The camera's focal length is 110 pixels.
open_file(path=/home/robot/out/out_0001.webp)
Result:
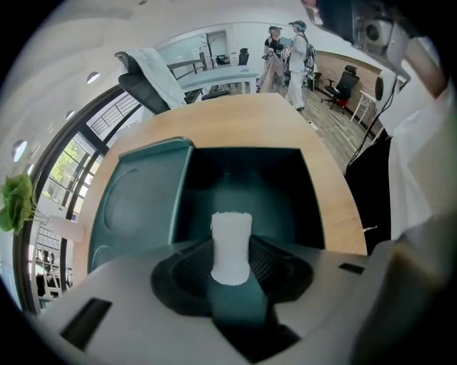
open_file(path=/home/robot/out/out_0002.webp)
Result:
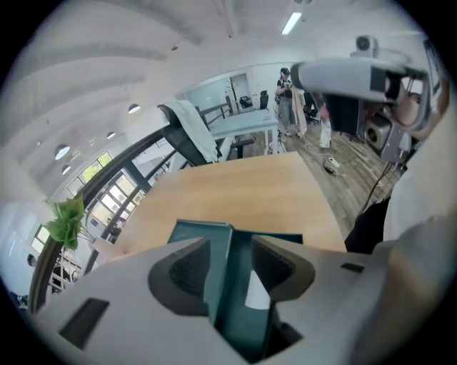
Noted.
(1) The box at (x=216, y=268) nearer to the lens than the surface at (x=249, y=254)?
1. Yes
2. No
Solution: 1
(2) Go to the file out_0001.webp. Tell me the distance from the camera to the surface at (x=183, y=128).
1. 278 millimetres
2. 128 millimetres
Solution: 1
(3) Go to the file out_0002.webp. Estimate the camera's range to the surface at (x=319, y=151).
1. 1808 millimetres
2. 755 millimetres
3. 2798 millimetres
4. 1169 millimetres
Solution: 1
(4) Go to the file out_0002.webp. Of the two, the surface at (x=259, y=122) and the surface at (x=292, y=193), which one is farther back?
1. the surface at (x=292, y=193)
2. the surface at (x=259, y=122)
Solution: 2
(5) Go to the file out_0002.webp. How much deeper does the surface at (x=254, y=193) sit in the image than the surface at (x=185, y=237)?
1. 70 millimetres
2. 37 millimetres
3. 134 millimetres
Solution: 3
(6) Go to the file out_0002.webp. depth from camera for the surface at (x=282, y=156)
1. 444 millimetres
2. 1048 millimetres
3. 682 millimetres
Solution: 1
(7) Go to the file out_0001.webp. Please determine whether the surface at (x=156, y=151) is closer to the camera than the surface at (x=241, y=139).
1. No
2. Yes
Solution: 2
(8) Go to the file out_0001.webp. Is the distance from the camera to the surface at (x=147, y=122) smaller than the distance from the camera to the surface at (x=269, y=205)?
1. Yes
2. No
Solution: 2
